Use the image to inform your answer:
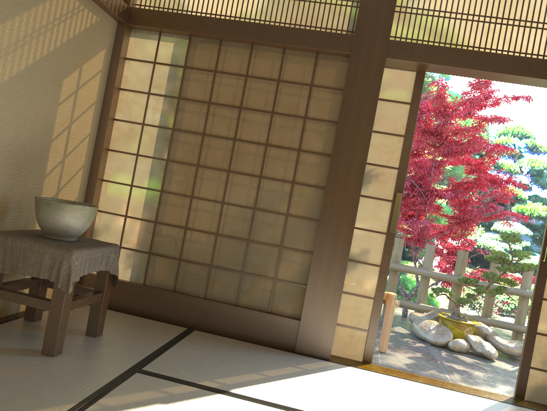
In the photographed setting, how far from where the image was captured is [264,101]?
12.0ft

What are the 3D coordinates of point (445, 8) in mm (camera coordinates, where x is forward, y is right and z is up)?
(3468, 1257, 1437)

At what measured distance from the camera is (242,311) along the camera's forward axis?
11.7ft

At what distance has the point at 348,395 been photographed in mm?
2807

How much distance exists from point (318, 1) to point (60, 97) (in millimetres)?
2009

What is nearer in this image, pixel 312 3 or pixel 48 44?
pixel 48 44

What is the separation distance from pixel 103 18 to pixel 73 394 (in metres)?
2.68

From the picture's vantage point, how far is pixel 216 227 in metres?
3.68

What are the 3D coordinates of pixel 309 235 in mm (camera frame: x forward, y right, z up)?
(3569, 272, -223)

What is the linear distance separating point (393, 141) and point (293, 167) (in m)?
0.79

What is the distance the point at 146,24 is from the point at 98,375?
2636 mm

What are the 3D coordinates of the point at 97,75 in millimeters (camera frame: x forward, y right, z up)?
(3620, -1345, 994)

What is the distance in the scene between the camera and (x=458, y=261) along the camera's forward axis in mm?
5974

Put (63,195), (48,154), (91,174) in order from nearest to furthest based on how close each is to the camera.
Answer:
(48,154) < (63,195) < (91,174)

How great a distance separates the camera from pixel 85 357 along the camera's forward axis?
8.63 ft

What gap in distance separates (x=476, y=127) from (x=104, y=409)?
5.12 meters

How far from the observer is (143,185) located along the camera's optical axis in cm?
378

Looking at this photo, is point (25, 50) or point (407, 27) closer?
point (25, 50)

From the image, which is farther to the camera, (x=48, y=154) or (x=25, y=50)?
(x=48, y=154)

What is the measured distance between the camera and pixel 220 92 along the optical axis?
3708 mm

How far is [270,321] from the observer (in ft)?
11.6

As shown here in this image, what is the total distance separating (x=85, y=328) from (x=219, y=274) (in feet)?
3.34

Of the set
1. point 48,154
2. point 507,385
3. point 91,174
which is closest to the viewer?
point 48,154
